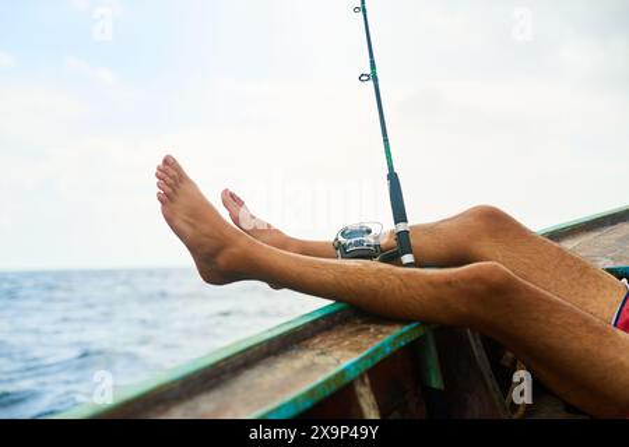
The estimated distance from the fishing reel at (364, 243) to the rod grip at (400, 220) is 9.8 centimetres.
From the lens, point (480, 308) is about 83.8 centimetres away.
The distance between the lens and point (467, 228) is 109.7 centimetres.
